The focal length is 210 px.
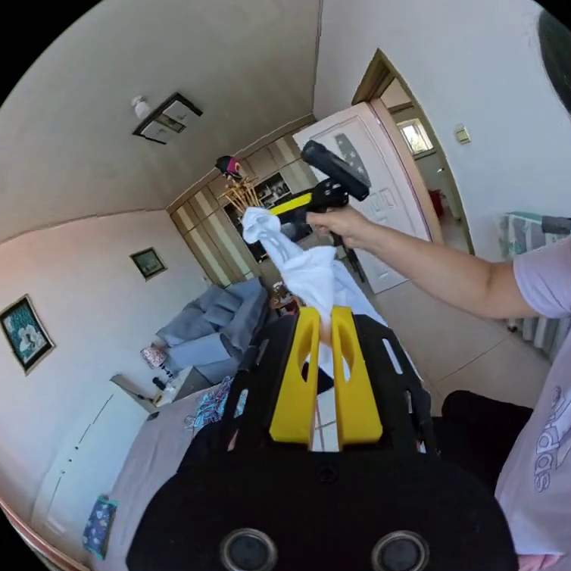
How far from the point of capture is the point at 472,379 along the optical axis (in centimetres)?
90.9

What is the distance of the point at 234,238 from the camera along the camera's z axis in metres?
3.934

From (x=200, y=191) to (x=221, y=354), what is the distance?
3.091 meters

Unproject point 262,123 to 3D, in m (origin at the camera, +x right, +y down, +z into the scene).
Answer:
(-0.479, -2.743, 3.055)

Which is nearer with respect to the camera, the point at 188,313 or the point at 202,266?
the point at 188,313

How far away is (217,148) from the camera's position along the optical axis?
325.9cm

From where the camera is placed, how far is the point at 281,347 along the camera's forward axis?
0.300 ft

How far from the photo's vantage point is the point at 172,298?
119.47 inches

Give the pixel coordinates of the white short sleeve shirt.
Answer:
(304, 269)

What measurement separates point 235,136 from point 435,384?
4.266 meters

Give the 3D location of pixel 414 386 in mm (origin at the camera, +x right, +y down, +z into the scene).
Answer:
(48, 37, 64)

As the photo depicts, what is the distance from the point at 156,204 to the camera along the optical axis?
352.2 cm

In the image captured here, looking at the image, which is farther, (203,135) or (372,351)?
(203,135)

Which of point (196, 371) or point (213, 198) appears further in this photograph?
point (213, 198)

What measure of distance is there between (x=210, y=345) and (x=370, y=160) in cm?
251.7

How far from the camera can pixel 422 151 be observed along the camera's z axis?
11.327ft

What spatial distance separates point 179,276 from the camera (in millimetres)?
3411

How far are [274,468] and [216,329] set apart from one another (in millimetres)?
3061
